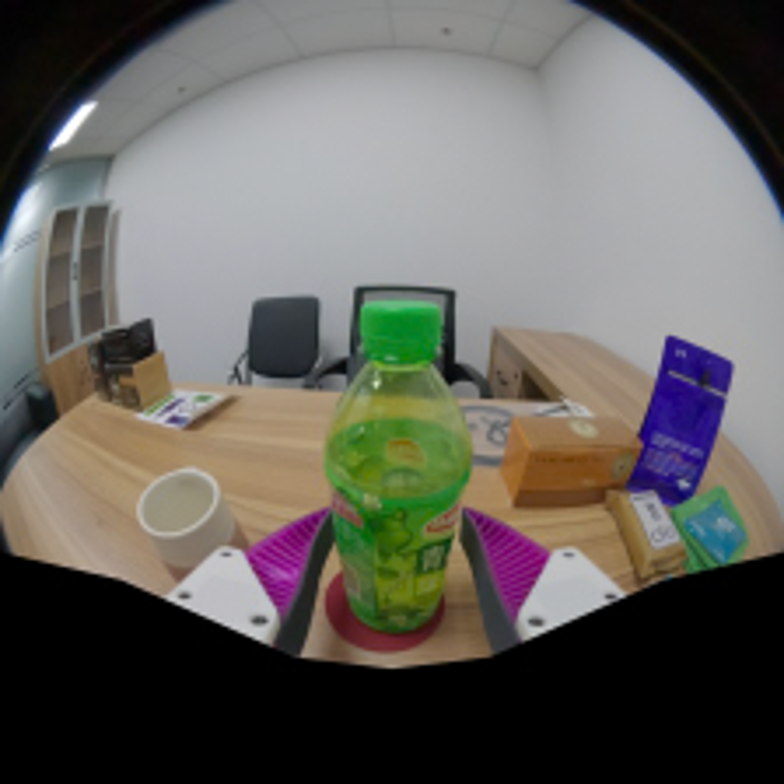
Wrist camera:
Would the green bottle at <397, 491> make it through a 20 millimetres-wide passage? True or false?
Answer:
false
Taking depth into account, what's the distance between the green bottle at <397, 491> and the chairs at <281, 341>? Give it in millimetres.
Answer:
1360 millimetres
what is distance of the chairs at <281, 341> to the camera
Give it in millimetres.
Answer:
1332 millimetres
